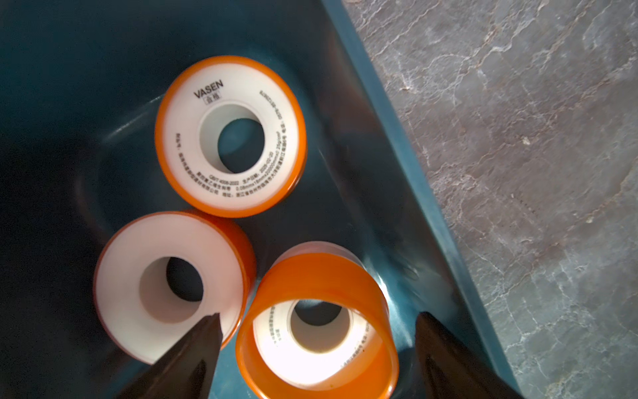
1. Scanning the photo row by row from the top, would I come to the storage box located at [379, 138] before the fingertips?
yes
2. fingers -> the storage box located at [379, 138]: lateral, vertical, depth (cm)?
2.1 right; 7.1 up; 1.2 forward
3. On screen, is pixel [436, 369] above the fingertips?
no
